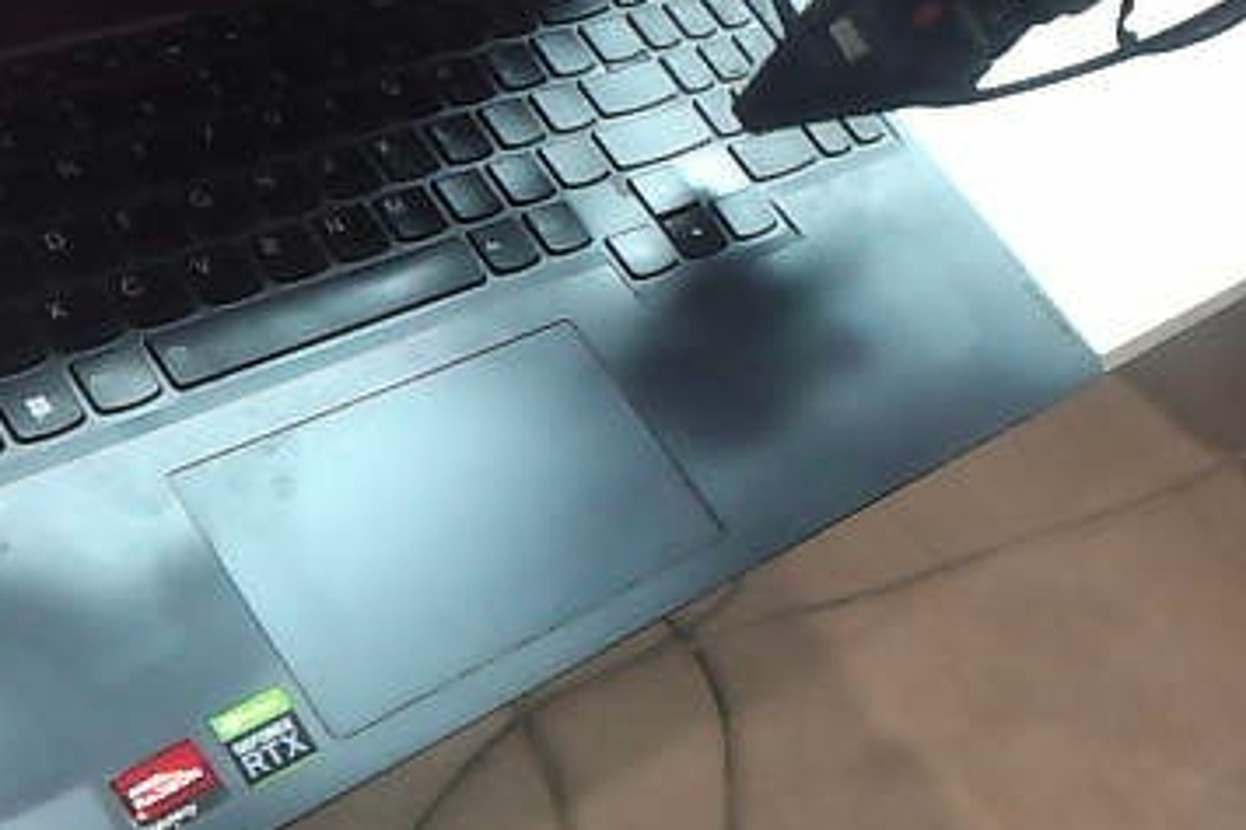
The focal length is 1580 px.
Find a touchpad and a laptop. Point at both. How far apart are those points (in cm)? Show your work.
Touchpad: at (418, 530), depth ≈ 38.6 cm
Laptop: at (138, 127), depth ≈ 41.5 cm
Offset across the image ≈ 13.0 cm
Depth offset = 41.5 − 38.6 = 2.9 cm
Straight-line distance = √(offset across the image² + depth offset²) = √(13.0² + 2.9²) = 13.3 cm
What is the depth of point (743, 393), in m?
0.446
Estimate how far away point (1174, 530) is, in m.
1.577
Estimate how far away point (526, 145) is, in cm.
46.5
